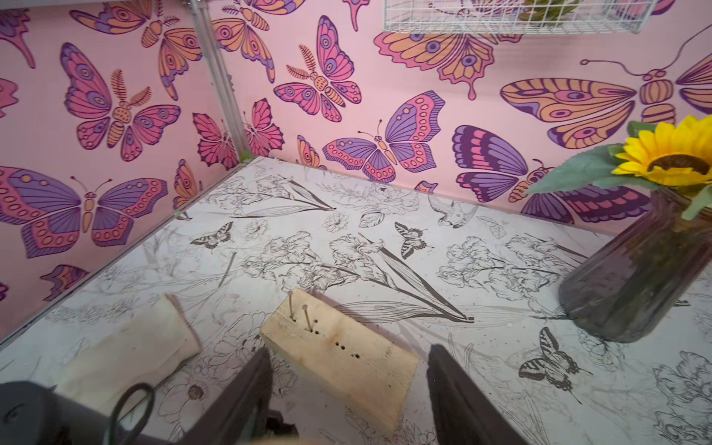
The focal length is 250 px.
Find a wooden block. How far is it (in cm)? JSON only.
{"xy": [354, 362], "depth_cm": 31.2}
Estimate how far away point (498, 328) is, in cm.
37.5
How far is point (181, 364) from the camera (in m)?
0.36
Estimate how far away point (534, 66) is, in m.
0.43
